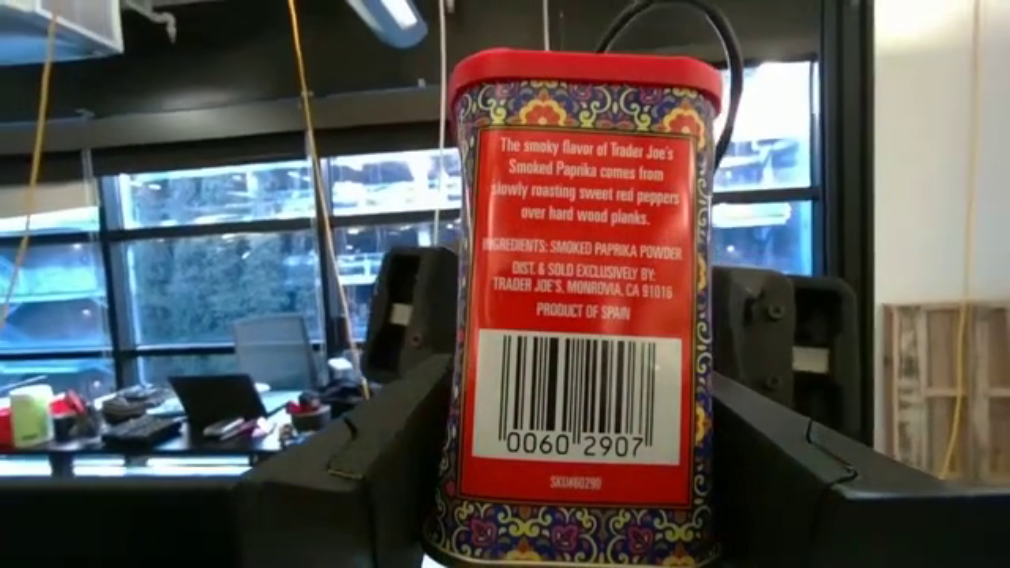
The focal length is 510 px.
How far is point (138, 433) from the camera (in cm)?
191.7
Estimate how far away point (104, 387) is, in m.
3.419
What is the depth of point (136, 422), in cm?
203.5
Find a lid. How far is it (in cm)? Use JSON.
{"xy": [499, 63], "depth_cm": 8.2}
